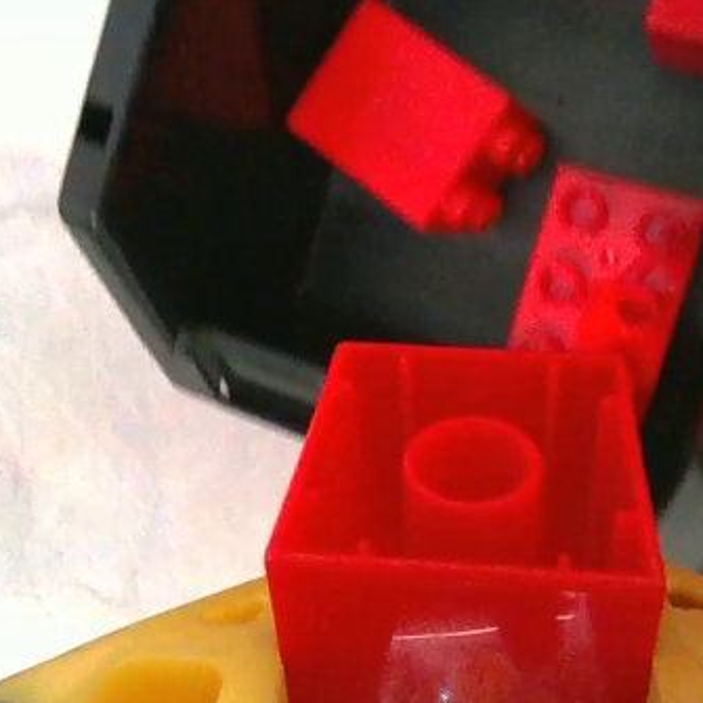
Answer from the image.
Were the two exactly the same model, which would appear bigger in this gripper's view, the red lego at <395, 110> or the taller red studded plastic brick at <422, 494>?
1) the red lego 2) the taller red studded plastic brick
2)
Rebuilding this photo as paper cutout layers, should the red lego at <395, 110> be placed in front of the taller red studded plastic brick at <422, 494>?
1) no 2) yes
1)
